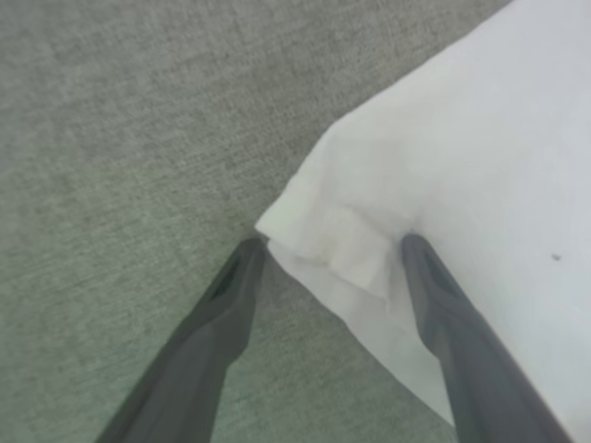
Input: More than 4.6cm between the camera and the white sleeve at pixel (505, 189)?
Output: Yep
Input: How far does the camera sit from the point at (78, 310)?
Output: ~9.8cm
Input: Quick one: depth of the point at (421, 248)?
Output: ~8.8cm
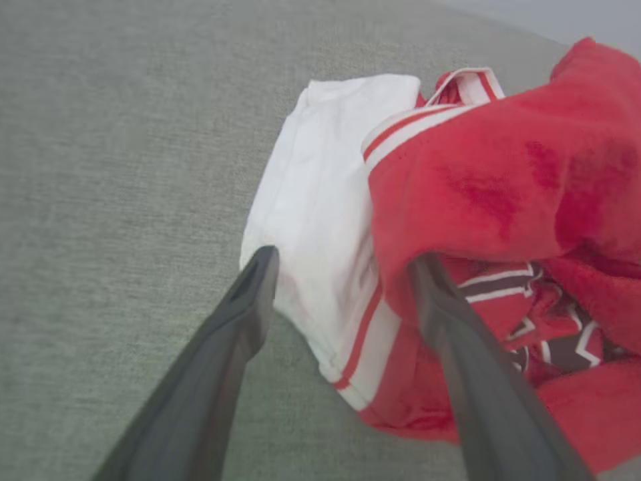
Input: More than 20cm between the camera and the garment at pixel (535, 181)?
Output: Nope
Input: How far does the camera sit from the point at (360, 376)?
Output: ~12.2cm
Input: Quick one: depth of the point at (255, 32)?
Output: ~21.6cm
